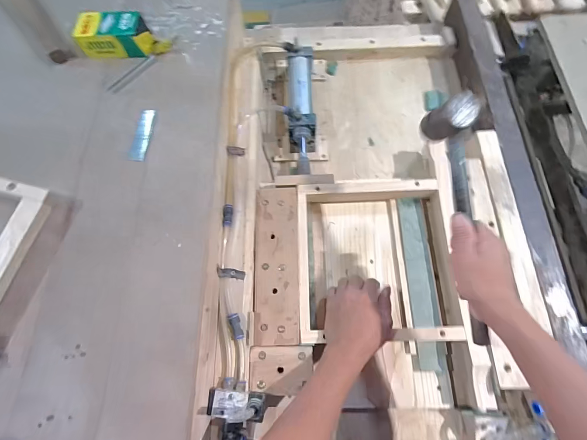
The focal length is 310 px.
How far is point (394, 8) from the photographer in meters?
0.98

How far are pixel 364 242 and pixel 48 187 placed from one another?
1.832 ft

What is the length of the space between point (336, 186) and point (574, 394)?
0.42 m

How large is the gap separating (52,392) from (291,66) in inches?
28.41

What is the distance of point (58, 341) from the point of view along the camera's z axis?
42.7cm

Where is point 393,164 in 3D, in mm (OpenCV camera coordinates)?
(224, -124, 686)

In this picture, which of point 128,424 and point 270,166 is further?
point 270,166

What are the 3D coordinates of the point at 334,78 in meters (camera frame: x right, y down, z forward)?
(0.104, -0.354, 0.769)

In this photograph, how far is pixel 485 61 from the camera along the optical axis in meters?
0.66

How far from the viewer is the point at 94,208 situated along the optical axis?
0.50 m

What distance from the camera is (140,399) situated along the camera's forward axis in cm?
40.4

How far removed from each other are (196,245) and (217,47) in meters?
0.40

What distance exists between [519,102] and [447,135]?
485mm

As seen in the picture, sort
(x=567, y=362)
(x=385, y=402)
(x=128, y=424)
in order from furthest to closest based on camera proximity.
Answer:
(x=385, y=402)
(x=128, y=424)
(x=567, y=362)

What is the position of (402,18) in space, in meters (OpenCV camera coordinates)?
(0.322, -0.596, 0.904)

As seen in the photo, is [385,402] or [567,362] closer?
[567,362]

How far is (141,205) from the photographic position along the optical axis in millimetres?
495

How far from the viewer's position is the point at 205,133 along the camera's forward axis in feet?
1.75

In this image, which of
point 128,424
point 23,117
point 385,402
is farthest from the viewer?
point 23,117

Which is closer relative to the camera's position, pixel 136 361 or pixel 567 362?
pixel 567 362

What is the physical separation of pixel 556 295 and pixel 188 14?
2.856 ft

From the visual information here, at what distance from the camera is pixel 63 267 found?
464mm

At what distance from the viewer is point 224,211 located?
1.823 feet
